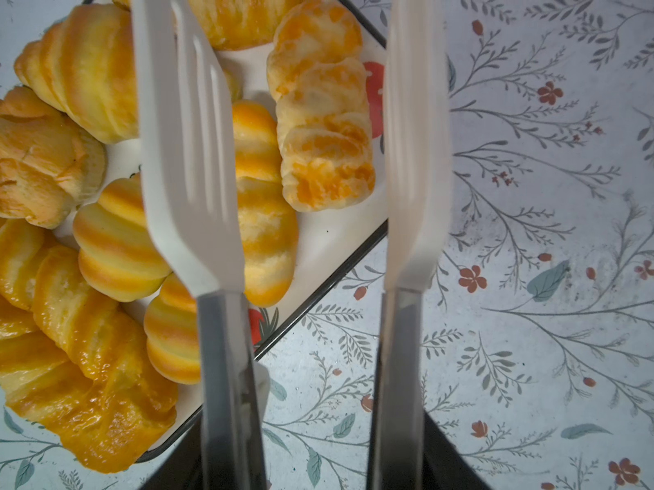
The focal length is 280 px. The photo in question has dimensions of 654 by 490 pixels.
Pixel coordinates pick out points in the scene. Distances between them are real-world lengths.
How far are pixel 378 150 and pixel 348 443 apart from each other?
8.26 inches

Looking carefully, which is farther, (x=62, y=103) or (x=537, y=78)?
(x=537, y=78)

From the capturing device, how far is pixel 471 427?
0.210 m

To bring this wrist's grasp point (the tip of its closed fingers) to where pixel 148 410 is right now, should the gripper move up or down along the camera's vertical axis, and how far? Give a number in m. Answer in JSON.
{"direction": "down", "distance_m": 0.058}

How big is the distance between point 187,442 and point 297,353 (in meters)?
0.160

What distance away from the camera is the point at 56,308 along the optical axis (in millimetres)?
185

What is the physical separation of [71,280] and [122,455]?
0.393 ft

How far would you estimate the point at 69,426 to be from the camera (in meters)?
0.184

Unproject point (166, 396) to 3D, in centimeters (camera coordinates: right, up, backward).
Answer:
(-11.6, -10.2, -19.4)

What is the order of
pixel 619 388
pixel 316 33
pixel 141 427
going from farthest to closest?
pixel 619 388 → pixel 141 427 → pixel 316 33

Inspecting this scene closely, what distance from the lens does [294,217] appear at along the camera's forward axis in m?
0.189

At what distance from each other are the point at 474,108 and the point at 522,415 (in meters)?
0.208

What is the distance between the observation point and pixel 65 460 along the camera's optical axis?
0.240m

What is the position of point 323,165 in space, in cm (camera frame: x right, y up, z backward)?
(-0.2, 4.4, -15.9)

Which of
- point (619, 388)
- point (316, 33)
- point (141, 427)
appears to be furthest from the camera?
point (619, 388)

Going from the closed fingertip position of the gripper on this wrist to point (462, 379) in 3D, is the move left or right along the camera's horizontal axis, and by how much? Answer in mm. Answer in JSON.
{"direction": "right", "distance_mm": 104}

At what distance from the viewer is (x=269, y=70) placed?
6.33 inches

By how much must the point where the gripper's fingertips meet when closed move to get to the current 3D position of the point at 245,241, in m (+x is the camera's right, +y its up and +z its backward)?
(-0.047, 0.051, -0.077)

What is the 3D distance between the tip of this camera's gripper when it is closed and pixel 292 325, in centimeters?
10.5

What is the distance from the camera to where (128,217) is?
0.163m

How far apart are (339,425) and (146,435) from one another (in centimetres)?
13.7

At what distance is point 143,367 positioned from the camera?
192 millimetres

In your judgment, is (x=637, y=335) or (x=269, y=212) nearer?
(x=269, y=212)

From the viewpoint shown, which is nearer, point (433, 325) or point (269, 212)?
point (269, 212)

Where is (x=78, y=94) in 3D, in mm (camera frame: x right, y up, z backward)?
(-152, 86, -158)

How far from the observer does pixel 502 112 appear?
192 mm

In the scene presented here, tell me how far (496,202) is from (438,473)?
0.185 meters
